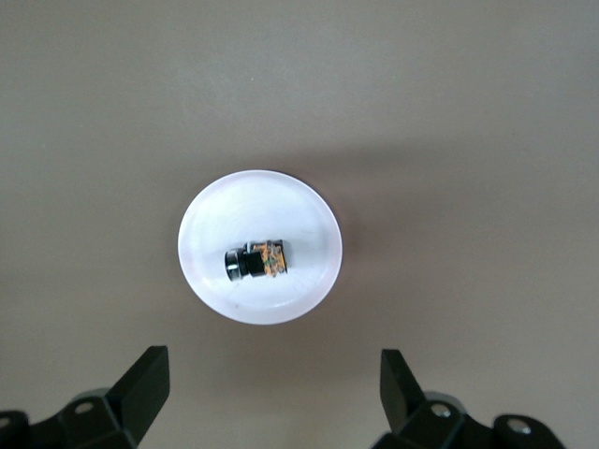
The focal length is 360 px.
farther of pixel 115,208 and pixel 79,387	pixel 79,387
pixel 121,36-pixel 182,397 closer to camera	pixel 121,36
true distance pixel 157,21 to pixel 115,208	20.5 centimetres
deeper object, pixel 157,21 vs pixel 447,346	pixel 447,346
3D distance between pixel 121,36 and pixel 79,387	44.1 centimetres
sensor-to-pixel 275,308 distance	44.6 centimetres
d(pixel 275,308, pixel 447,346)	22.8 centimetres
